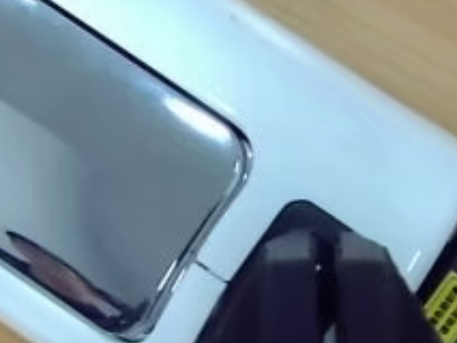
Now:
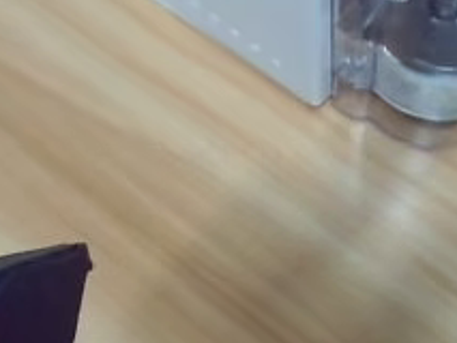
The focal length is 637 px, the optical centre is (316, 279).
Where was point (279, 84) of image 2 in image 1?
hidden
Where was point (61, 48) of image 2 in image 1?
hidden
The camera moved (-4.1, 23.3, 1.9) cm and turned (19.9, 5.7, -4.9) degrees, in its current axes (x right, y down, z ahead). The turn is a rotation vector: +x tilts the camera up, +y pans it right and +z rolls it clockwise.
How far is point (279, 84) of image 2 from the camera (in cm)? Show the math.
Match in image 1: hidden, so can't triangulate
Depth ≈ 29.6 cm
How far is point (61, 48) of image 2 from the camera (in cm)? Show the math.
Match in image 1: hidden, so can't triangulate
Depth ≈ 30.2 cm
